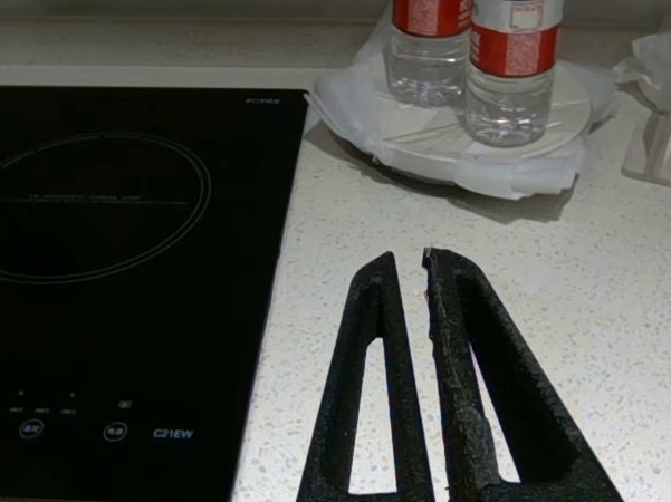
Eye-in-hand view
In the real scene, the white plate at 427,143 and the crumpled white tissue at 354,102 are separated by 7.3 cm, point to point.
